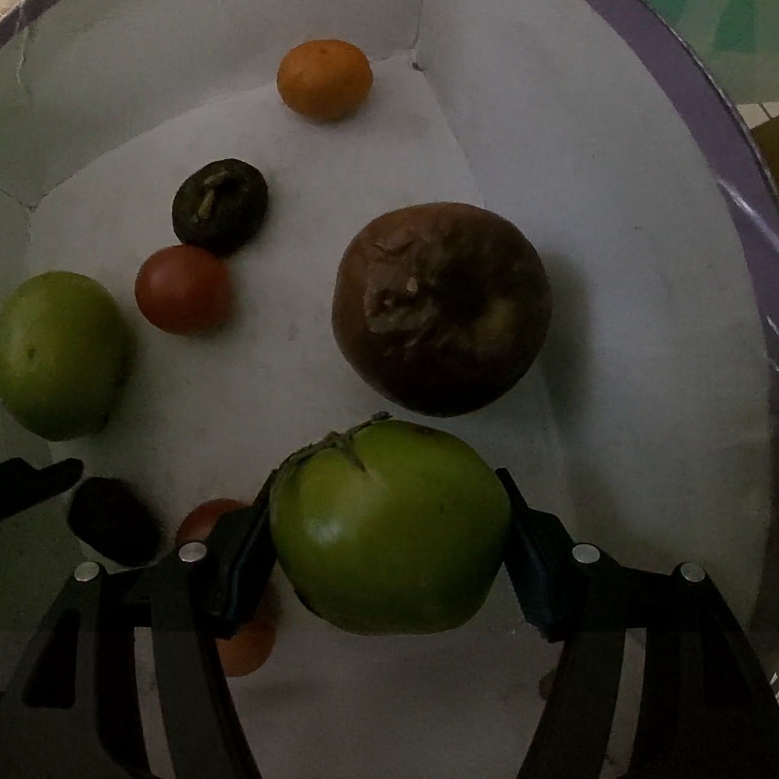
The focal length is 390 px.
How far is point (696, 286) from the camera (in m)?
0.066
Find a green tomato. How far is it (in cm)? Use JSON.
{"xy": [387, 529], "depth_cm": 7.9}
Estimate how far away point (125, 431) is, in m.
0.143
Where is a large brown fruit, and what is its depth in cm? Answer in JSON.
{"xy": [441, 308], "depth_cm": 9.2}
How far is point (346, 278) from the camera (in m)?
0.101
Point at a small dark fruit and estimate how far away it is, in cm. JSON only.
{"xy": [218, 205], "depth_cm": 12.6}
